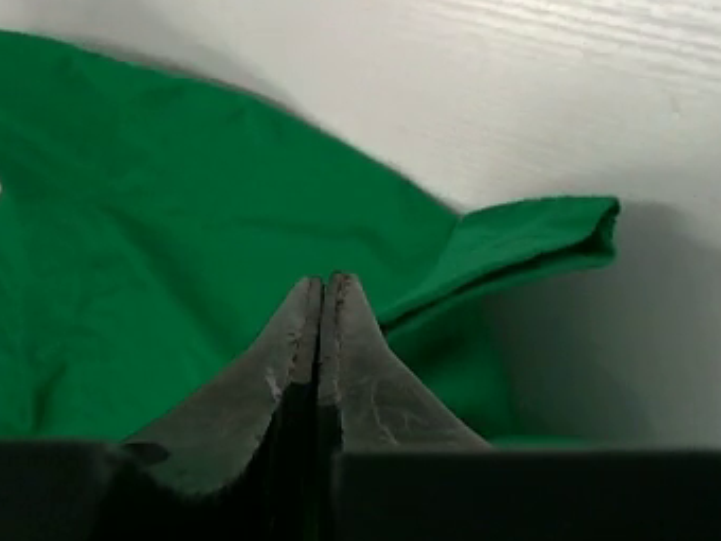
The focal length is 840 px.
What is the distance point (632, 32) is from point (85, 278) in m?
0.36

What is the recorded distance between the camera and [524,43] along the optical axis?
12.54 inches

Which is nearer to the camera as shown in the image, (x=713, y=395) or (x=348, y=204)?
(x=713, y=395)

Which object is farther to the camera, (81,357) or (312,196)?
(81,357)

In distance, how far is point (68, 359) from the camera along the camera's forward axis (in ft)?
1.75

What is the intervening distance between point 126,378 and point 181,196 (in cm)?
12.6

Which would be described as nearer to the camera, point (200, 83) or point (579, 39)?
point (579, 39)

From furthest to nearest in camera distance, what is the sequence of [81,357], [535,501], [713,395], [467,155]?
[81,357] > [467,155] > [713,395] > [535,501]

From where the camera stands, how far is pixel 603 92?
0.992ft

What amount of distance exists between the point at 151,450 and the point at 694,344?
0.26 meters

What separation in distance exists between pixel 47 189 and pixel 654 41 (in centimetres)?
37.2

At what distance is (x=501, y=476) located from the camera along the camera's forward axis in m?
0.03

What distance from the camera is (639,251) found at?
11.91 inches

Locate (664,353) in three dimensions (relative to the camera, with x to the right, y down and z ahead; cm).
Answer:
(10.8, 2.9, 30.3)

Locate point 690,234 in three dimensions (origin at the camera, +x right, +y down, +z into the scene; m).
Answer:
(0.114, -0.013, 0.291)

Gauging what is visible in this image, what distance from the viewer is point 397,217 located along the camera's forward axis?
14.25 inches

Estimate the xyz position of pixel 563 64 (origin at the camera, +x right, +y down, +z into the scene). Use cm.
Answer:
(7.6, -7.7, 31.0)

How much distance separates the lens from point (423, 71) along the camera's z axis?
1.144 feet

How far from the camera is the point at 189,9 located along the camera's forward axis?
0.43 m

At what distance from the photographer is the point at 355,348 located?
0.359ft

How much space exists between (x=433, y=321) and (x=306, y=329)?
21.0 cm

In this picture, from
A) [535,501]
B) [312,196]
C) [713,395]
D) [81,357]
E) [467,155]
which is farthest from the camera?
[81,357]

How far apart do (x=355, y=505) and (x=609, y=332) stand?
0.968 feet
